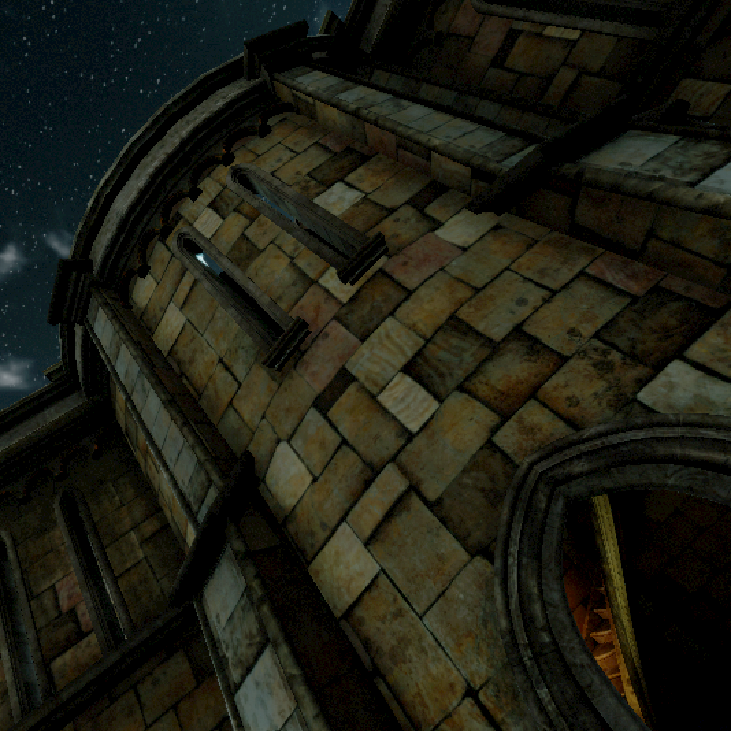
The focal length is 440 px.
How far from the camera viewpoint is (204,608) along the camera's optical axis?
3.27m

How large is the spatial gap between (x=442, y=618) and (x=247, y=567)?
4.34 feet

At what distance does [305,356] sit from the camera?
12.6 feet

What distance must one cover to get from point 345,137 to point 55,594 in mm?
6419

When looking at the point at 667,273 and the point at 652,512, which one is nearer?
the point at 667,273

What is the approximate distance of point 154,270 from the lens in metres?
5.53

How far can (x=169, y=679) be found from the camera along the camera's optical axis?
14.0 ft

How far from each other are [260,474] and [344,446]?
979 millimetres

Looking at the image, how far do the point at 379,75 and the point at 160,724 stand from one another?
801 cm

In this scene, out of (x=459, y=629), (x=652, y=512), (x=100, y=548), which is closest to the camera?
(x=459, y=629)

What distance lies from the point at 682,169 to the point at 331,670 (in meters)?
3.82

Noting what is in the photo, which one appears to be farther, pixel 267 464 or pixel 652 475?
pixel 267 464

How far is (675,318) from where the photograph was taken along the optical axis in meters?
2.81

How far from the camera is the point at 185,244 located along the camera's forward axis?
5339 mm

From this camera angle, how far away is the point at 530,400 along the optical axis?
279 centimetres

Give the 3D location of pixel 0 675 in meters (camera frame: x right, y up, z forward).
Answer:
(-4.05, -3.45, 4.52)

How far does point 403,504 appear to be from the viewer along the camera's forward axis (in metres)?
2.90

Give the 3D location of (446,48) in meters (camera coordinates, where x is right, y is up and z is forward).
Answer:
(1.05, 4.12, 6.06)

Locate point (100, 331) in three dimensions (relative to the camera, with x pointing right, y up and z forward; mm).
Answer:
(-3388, 413, 5533)

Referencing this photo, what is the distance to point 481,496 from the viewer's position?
2.66 m

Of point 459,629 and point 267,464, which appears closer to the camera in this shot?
point 459,629

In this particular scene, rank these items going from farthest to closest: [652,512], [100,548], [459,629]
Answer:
1. [652,512]
2. [100,548]
3. [459,629]

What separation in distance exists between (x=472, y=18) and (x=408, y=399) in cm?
540
